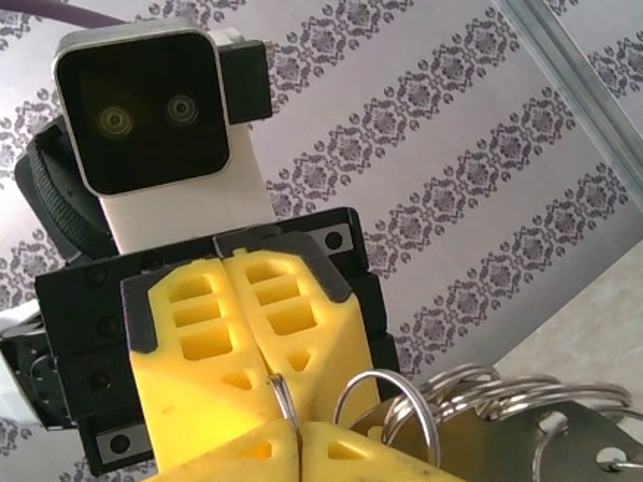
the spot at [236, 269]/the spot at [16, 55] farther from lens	The spot at [16, 55].
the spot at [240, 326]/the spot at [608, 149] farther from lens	The spot at [608, 149].
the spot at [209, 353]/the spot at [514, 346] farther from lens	The spot at [514, 346].
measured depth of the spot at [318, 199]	77.8cm.
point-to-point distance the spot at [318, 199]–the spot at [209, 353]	66.0cm.
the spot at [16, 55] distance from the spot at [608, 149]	80.0cm.
